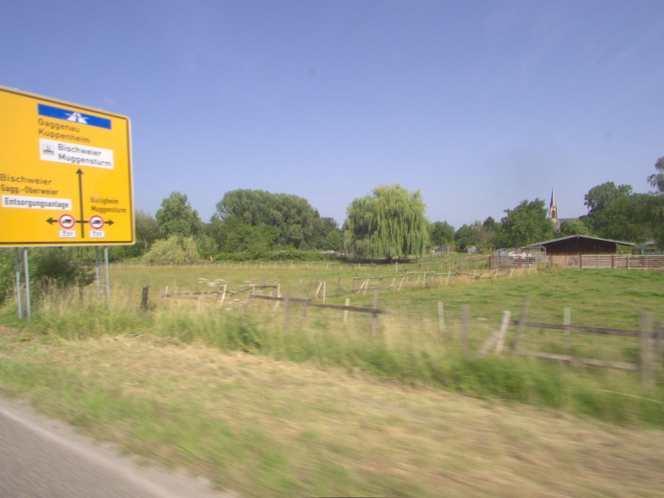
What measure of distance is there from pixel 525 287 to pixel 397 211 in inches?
1419

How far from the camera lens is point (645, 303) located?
2171 centimetres

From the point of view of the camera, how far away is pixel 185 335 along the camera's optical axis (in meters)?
8.66

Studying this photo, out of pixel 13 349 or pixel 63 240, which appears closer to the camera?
pixel 13 349

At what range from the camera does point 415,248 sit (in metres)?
66.2

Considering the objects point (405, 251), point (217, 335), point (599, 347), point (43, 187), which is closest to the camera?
point (217, 335)

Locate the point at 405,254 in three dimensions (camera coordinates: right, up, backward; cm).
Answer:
(1242, -82, -6814)

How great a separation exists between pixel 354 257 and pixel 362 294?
5050 cm

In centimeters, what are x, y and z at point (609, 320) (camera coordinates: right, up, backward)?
(1153, -286, -1641)

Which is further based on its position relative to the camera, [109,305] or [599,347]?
[599,347]

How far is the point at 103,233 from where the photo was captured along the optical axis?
1096 centimetres

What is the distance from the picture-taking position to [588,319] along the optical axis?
1711cm

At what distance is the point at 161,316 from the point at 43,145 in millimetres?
4834

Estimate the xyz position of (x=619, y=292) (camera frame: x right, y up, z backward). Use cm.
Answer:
(1995, -288, -2738)

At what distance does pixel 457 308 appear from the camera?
2065 centimetres

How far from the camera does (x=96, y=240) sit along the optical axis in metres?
10.8

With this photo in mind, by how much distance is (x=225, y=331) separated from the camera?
27.8ft

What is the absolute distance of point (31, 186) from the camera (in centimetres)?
972

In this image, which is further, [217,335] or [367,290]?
[367,290]

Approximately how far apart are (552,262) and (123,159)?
1839 inches

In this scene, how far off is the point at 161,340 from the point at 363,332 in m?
4.45

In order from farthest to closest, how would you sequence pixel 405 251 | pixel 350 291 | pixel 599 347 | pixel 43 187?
pixel 405 251 > pixel 350 291 > pixel 599 347 > pixel 43 187

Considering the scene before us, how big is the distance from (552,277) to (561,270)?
19.3 feet
